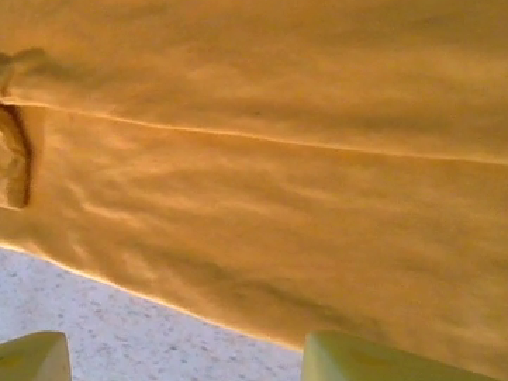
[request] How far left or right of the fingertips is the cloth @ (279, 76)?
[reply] 3.5 cm right.
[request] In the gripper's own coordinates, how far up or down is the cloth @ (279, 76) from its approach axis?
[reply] 0.9 cm up.
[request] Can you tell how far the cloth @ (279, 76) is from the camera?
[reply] Approximately 20.0 cm.
